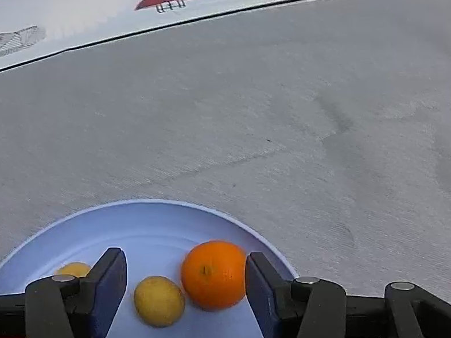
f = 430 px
Hit the small yellow fruit at (x=156, y=296) from its right side, as seen in the image: would it move toward the picture's middle?
No.
If this photo were cut into a left photo and a right photo, which one, left or right, would the small yellow fruit at (x=156, y=296) mostly be missing from?
Right.
